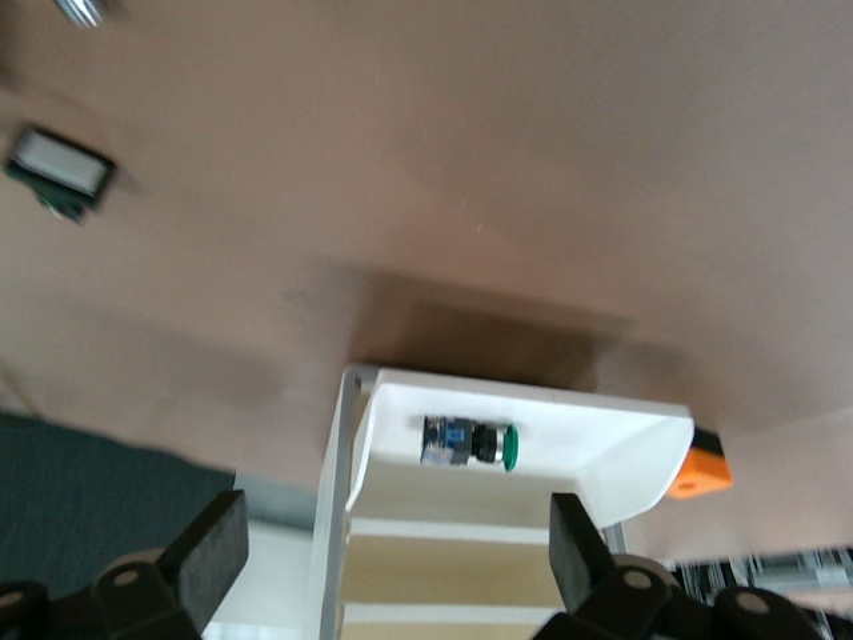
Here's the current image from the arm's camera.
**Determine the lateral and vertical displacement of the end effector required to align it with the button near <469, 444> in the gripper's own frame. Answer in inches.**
right by 1.8 and down by 3.0

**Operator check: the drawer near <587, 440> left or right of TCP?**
right

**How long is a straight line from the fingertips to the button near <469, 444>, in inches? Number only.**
12.8

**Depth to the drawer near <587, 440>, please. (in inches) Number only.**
21.7

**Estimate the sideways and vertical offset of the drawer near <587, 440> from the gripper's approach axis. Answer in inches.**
right by 7.0 and down by 3.7

